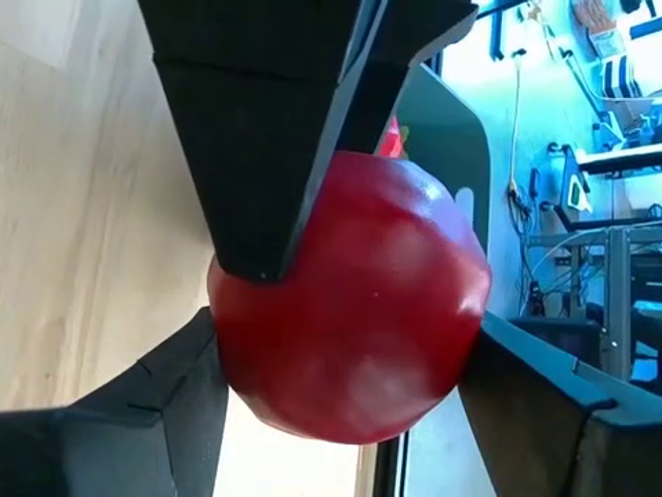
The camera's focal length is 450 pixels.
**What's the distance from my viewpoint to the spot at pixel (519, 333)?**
9.0 cm

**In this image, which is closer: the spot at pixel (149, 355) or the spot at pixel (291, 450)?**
the spot at pixel (149, 355)

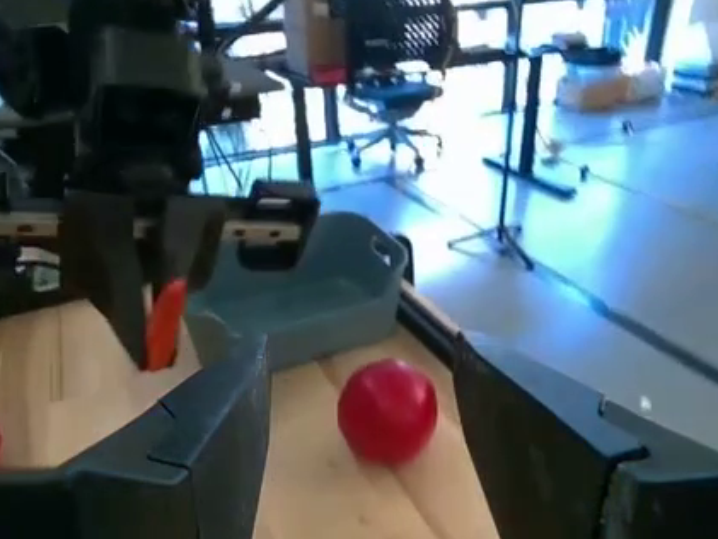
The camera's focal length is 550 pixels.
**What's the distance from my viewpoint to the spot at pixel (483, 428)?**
9.3 cm

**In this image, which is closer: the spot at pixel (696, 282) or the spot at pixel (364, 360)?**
the spot at pixel (364, 360)

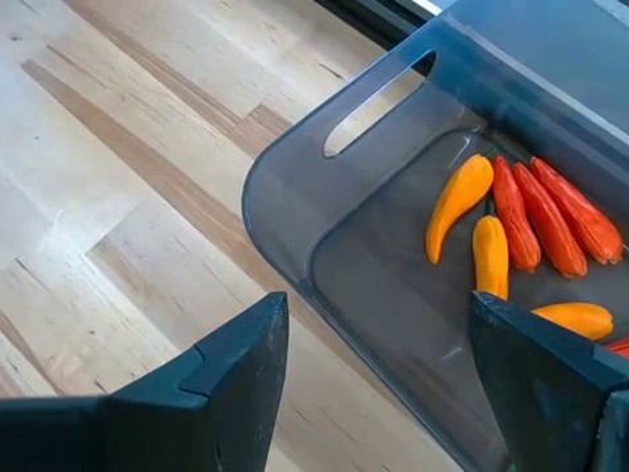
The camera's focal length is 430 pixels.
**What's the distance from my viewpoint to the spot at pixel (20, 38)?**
25.0 cm

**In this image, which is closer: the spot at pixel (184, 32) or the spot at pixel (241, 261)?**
the spot at pixel (241, 261)

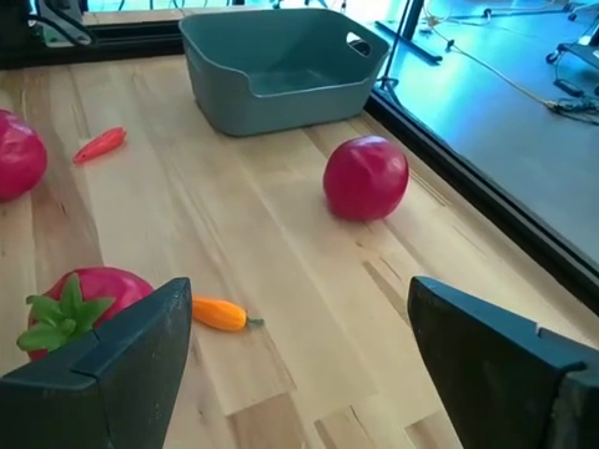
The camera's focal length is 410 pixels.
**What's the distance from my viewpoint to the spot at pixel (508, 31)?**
373.2 cm

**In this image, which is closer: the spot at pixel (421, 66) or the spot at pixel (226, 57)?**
the spot at pixel (226, 57)

